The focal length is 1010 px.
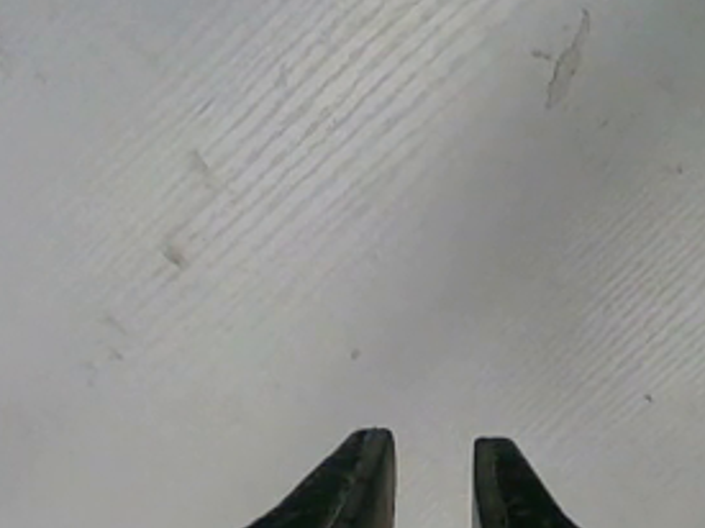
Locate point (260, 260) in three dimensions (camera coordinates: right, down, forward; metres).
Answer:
(-0.028, -0.001, 0.315)

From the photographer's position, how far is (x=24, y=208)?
0.322 m

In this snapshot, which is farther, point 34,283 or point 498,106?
point 34,283

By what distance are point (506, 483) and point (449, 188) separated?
0.193m

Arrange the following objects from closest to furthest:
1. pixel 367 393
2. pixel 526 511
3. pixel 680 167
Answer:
pixel 526 511
pixel 680 167
pixel 367 393

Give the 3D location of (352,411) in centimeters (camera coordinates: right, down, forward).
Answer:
(0.0, 4.7, 32.0)

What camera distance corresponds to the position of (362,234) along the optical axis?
0.309 meters

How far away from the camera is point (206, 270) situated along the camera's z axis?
0.318 meters

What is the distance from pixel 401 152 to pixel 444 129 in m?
0.015

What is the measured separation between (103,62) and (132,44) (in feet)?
0.033

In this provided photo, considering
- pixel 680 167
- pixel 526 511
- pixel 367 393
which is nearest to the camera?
pixel 526 511

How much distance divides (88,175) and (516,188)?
0.130m

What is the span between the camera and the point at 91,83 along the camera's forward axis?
311mm

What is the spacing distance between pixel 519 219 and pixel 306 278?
0.223 feet

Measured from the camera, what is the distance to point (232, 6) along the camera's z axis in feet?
0.989

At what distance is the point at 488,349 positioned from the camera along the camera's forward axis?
12.23 inches

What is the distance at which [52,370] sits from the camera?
0.331 m

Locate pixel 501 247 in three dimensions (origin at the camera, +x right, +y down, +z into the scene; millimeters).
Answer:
(46, -5, 304)

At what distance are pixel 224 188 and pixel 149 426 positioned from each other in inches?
3.24

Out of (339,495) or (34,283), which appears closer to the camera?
(339,495)

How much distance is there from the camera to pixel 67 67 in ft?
1.022

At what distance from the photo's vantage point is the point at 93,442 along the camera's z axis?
33.5 centimetres

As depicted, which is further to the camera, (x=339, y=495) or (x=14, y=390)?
(x=14, y=390)
